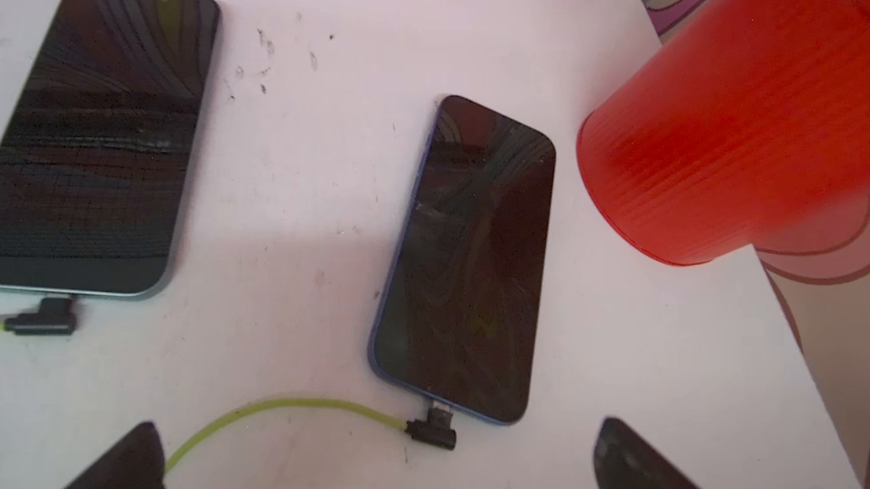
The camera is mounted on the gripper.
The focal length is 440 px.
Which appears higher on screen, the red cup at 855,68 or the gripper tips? the red cup at 855,68
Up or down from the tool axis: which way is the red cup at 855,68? up
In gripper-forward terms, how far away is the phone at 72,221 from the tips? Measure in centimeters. 8.4 centimeters
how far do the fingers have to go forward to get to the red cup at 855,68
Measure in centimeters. 9.5 centimeters
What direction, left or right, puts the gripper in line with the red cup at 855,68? right
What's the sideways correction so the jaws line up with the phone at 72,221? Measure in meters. left by 0.120 meters
